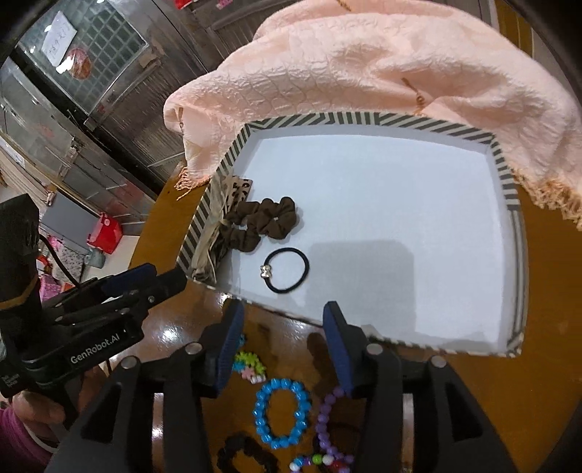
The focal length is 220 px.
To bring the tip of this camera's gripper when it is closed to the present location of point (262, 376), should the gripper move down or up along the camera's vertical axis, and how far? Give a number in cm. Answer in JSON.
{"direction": "down", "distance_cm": 7.5}

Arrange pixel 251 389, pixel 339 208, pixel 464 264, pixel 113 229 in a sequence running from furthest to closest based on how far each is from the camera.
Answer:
pixel 113 229
pixel 339 208
pixel 251 389
pixel 464 264

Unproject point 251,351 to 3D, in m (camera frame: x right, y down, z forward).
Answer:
(-0.029, 0.097, 0.193)

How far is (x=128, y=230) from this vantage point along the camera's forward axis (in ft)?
6.571

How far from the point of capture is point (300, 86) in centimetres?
23.5

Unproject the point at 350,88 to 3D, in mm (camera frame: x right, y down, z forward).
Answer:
(86, -201, 218)

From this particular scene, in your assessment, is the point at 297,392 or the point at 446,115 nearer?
the point at 297,392

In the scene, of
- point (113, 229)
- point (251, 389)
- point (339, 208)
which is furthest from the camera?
point (113, 229)

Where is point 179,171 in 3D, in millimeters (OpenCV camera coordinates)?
(-202, -151, 388)

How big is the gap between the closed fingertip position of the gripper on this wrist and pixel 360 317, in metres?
0.077

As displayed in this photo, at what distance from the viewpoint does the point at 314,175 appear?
242mm

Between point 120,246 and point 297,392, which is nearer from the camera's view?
point 297,392

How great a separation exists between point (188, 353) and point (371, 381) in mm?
67

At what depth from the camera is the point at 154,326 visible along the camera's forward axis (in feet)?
0.834

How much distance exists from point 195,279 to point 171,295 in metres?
0.047

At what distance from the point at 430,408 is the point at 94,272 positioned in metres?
3.211

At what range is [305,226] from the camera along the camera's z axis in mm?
221

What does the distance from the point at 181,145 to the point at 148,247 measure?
2.484ft

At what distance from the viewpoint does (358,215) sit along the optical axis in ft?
0.667

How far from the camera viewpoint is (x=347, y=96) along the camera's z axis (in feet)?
0.770

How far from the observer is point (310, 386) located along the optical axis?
0.160 meters

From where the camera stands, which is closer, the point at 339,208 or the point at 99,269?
the point at 339,208

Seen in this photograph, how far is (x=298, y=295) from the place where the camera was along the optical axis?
0.645ft

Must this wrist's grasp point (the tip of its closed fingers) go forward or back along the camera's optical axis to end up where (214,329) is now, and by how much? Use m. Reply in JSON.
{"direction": "back", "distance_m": 0.039}

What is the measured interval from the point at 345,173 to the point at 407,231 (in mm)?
94

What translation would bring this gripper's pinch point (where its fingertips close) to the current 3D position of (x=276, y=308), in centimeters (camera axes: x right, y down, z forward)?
(-0.6, 1.8, 6.7)

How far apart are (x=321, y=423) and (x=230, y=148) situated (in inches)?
12.42
